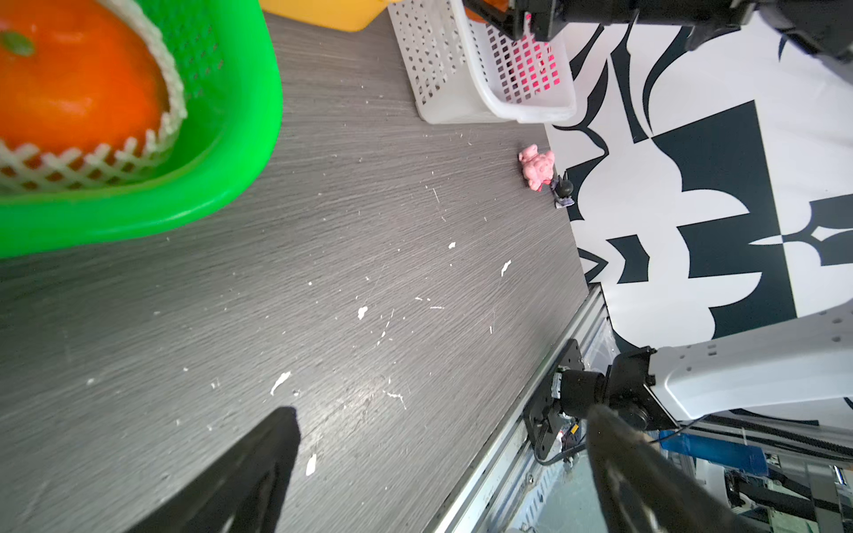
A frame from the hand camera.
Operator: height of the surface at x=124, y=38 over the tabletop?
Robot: 7.3 cm.
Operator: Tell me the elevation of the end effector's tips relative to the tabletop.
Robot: 15.2 cm.
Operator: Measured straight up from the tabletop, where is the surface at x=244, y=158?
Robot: 9.6 cm.
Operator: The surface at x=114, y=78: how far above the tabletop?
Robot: 7.5 cm.
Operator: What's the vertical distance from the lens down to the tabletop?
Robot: 22.6 cm.
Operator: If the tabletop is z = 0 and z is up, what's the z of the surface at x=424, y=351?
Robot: 0.0 cm.
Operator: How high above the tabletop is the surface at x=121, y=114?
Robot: 7.1 cm.
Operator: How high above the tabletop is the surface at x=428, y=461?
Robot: 0.0 cm.
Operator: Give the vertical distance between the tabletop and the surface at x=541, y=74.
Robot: 7.1 cm.
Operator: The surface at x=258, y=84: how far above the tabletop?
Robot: 9.7 cm.
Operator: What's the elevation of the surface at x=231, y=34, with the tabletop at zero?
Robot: 9.2 cm.
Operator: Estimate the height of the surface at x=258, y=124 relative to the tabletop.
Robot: 9.8 cm.
